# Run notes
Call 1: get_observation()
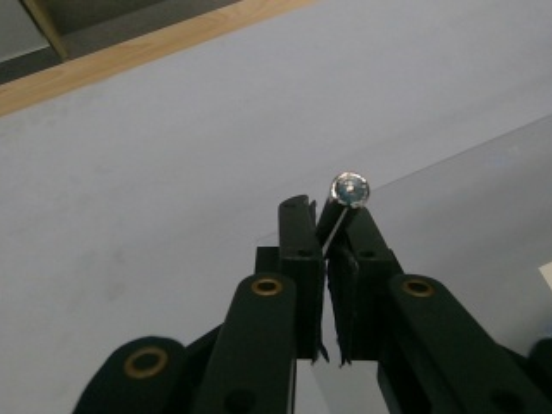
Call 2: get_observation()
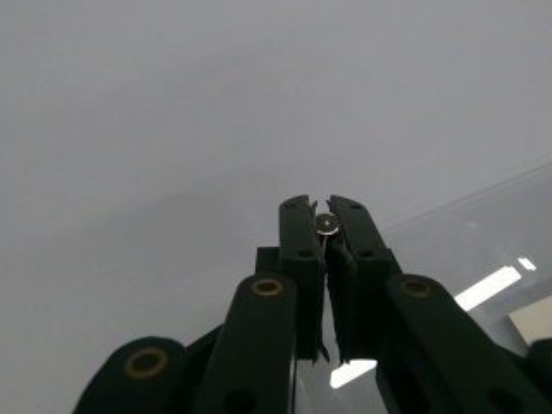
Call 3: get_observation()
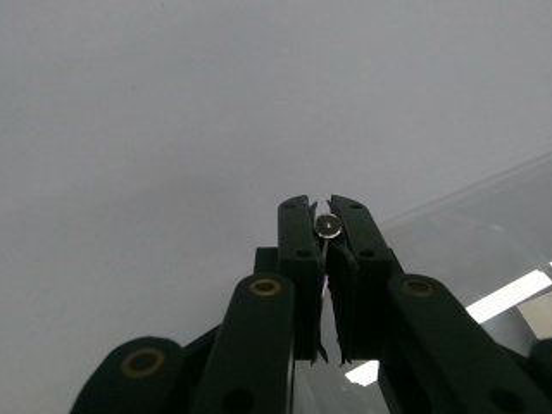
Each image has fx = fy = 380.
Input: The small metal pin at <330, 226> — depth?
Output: 9.4 cm
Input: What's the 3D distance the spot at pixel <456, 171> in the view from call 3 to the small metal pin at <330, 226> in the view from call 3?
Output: 9.5 cm
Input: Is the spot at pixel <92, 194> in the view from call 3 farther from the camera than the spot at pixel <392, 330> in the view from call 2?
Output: yes
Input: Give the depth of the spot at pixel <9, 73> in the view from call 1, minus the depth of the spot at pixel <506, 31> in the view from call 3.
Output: 99.2 cm
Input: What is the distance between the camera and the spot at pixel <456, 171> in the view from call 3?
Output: 16.1 cm
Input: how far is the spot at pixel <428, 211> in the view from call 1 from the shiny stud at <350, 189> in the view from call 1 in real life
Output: 18.0 cm
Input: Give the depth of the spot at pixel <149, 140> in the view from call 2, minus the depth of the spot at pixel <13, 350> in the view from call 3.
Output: 3.7 cm
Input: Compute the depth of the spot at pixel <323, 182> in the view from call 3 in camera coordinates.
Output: 15.7 cm
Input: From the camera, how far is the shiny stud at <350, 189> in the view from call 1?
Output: 8.0 cm
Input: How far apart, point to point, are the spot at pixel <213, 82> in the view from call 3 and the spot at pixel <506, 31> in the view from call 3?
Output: 14.9 cm
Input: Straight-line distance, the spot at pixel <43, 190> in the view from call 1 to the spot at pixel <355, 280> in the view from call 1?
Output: 25.4 cm
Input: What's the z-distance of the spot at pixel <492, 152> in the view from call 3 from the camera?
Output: 16.5 cm
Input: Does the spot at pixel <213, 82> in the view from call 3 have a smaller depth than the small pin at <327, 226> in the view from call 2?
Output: no
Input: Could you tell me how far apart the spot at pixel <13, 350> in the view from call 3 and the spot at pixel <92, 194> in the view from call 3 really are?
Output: 6.2 cm
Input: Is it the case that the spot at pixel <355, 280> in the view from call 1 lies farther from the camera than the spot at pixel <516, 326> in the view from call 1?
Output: no
